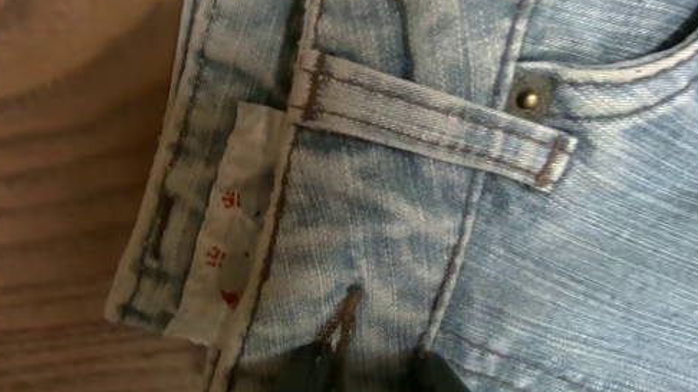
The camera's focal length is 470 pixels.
* **camera range to point (65, 151):** 11.2 centimetres
* **point (655, 243) observed depth:** 11.3 centimetres
* **point (94, 338) distance to camera:** 11.8 centimetres
* **point (12, 386) observed depth:** 11.7 centimetres
* **point (546, 223) depth value:** 11.1 centimetres
* **point (408, 32) z distance from camera:** 10.7 centimetres
* **Euclidean point (546, 223)–point (655, 243):** 3.0 centimetres
